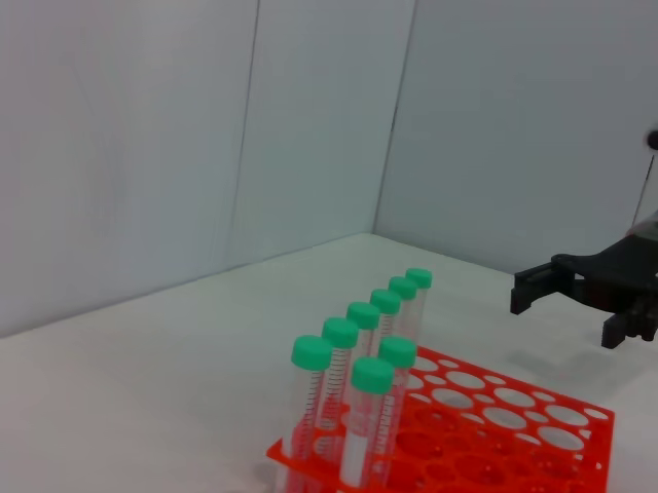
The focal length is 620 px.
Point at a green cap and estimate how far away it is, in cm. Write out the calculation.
Location: (373, 374)
Edges: (353, 372), (393, 378)
Apparent span = sqrt((393 - 353)^2 + (378 - 372)^2) = 40 px
Real span: about 2.0 cm
Depth = focal length * real span / apparent span = 620 * 2.0 / 40 = 31.0 cm
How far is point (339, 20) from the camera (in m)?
0.805
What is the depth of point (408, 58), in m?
0.997
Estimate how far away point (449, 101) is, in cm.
97.6
